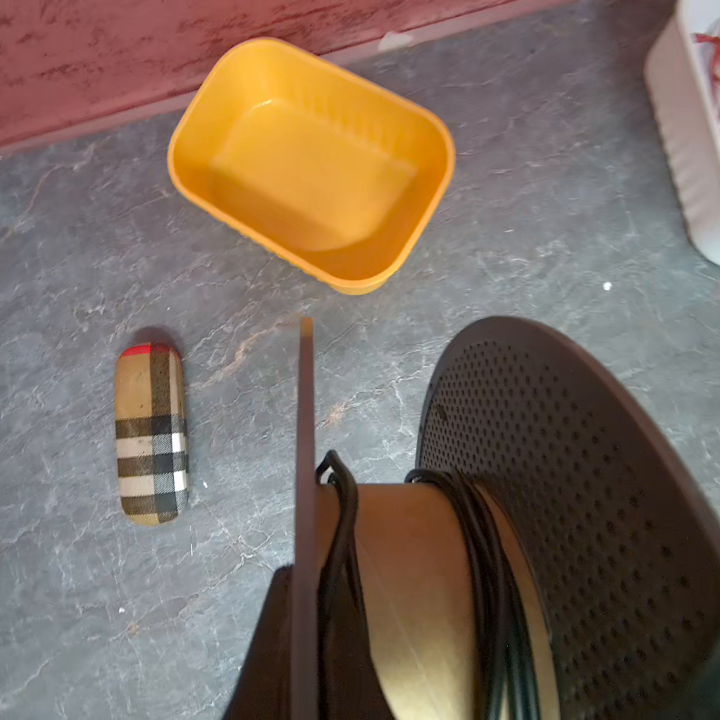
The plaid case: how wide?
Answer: Around 2.5 inches.
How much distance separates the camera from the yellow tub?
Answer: Around 16.7 inches.
